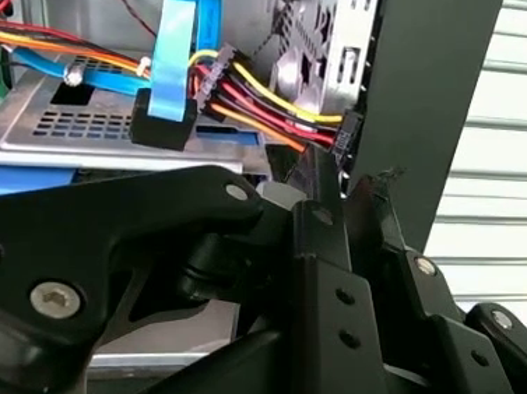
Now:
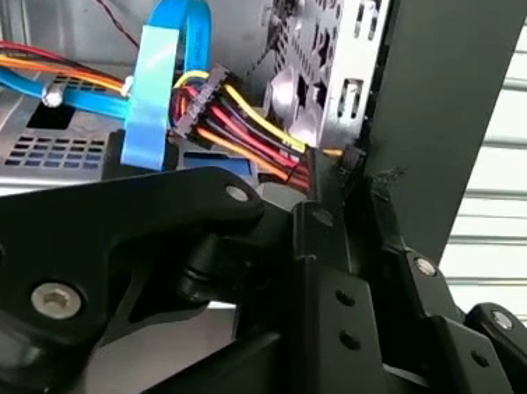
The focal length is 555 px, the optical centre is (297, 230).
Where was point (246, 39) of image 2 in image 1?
[252, 25]
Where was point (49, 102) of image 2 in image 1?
[70, 81]
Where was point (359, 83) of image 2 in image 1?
[357, 51]
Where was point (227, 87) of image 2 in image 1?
[235, 64]
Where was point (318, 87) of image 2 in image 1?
[320, 62]
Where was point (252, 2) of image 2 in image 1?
out of view
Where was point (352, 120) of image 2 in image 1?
[351, 86]
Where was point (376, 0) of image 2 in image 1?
out of view
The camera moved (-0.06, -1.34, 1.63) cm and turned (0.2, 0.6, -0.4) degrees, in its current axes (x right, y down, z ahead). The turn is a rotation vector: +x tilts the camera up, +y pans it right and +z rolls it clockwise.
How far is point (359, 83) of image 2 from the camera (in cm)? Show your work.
Match in image 1: (357, 51)
Lens distortion: small
Corrected for the turn = (357, 51) rotated by (-0.2, -0.6, 0.4) degrees = (352, 54)
Shift in y = 54 - 83 = -29 px
Pixels from centre = 54 - 230 = -176 px
Depth = (focal length × move down - pixels from centre × move ahead) / shift = (555 × (-1.34) - (-176) × 1.63) / (-29) = (-743.7 - (-286.88)) / (-29) = -456.82 / (-29) = 15.8 cm
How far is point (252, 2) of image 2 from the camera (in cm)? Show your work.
Match in image 1: out of view, so can't triangulate
Depth by eye ≈ 29.5 cm
